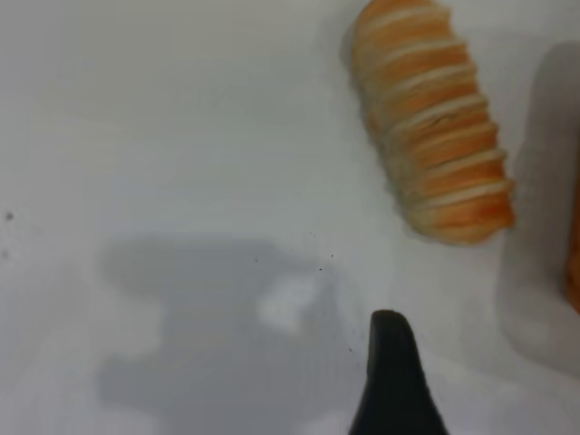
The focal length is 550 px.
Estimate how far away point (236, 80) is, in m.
0.320
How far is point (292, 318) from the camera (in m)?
0.308
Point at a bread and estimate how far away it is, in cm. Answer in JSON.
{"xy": [431, 127], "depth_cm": 29.2}
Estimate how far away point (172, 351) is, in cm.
29.6
